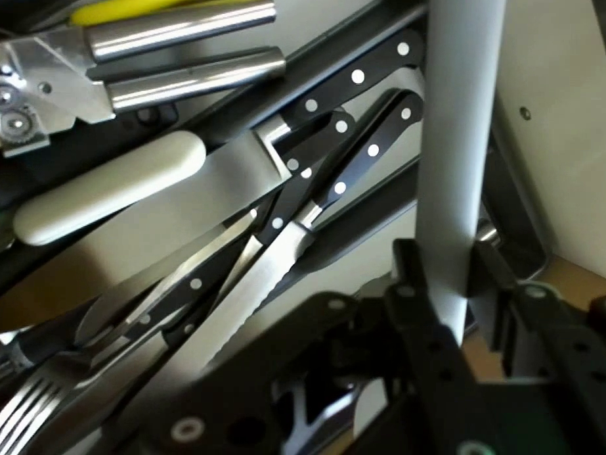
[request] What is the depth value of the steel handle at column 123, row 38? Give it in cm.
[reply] approximately 24.3 cm
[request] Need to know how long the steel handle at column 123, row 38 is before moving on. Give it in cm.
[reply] approximately 9.8 cm
